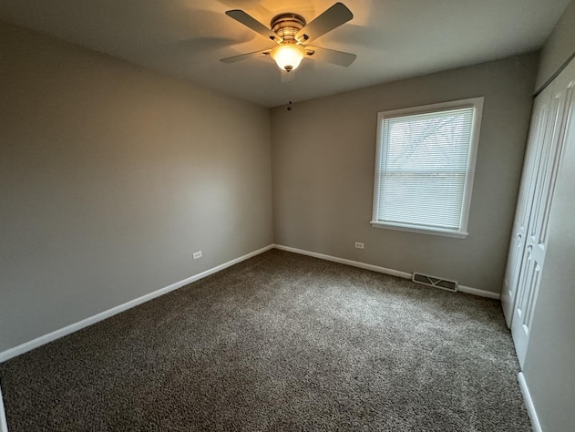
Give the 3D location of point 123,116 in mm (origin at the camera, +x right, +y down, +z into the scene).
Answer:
(-1660, -1010, 2411)

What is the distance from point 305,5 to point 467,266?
3.10 m

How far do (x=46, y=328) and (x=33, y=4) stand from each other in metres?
2.49

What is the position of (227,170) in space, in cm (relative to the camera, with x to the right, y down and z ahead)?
(-90, -67, 354)

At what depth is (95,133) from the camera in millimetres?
2236

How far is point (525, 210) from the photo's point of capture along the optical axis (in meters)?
2.11

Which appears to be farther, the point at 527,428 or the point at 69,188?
the point at 69,188

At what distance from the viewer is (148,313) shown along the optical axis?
253 cm

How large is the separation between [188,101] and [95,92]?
0.95 metres

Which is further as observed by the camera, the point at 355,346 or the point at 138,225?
the point at 138,225

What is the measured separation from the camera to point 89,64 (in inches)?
84.9

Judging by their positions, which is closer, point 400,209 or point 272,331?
point 272,331

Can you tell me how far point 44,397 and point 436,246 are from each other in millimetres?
3843

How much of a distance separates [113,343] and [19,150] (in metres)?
1.73

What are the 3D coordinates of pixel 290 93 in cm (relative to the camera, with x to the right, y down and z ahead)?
(4, -175, 339)

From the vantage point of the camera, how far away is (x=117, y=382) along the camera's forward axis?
1.69 metres

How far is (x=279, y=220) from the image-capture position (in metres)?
4.46

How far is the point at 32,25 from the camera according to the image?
5.95 feet

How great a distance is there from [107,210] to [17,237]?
2.10ft

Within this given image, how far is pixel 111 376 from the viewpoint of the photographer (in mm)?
1740

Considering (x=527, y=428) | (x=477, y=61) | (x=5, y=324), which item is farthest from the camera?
(x=477, y=61)

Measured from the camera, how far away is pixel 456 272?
9.50 ft

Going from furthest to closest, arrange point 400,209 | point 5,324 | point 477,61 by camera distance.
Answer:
point 400,209
point 477,61
point 5,324
